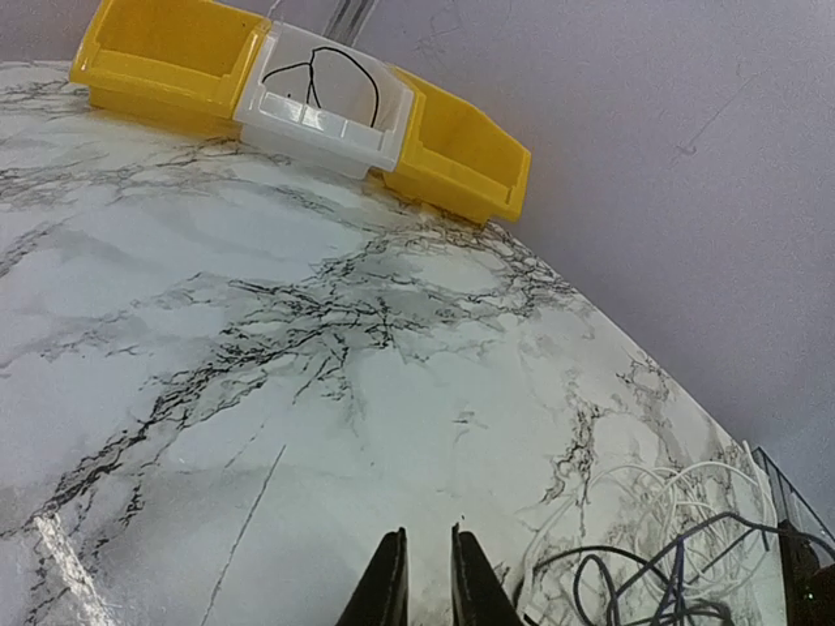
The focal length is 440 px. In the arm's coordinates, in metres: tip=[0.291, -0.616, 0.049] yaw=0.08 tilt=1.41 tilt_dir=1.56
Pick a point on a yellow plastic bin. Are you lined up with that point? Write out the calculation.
Yellow plastic bin: pixel (187, 78)
Where the gripper would land, going straight down: (372, 590)
Offset right in the picture ≈ -0.180 m
Offset up in the picture ≈ 0.229 m
Picture right, in the arm's axes = (cos(yaw), sin(yaw)) = (cos(0.08), sin(0.08)) = (0.997, 0.080)
Picture up, in the arm's axes = (-sin(yaw), cos(yaw)) = (-0.080, 0.997)
Move = offset right · picture right + offset up · picture up = -0.180 · (0.997, 0.080) + 0.229 · (-0.080, 0.997) = (-0.198, 0.214) m
Target = tip + move = (0.291, -0.616) + (-0.198, 0.214) = (0.093, -0.402) m
Length of the move = √((-0.198)² + 0.214²) = 0.292 m
Lined up (within 0.02 m)? 0.292 ≥ 0.02, so no
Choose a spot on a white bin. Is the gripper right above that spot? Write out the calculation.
White bin: pixel (334, 137)
Where the gripper would land, going straight down: (372, 590)
Offset right in the picture ≈ -0.074 m
Offset up in the picture ≈ 0.256 m
Picture right, in the arm's axes = (cos(yaw), sin(yaw)) = (cos(0.08), sin(0.08)) = (0.997, 0.080)
Picture up, in the arm's axes = (-sin(yaw), cos(yaw)) = (-0.080, 0.997)
Move = offset right · picture right + offset up · picture up = -0.074 · (0.997, 0.080) + 0.256 · (-0.080, 0.997) = (-0.094, 0.249) m
Target = tip + move = (0.291, -0.616) + (-0.094, 0.249) = (0.197, -0.367) m
Length of the move = √((-0.094)² + 0.249²) = 0.266 m
Lined up (within 0.02 m)? 0.266 ≥ 0.02, so no
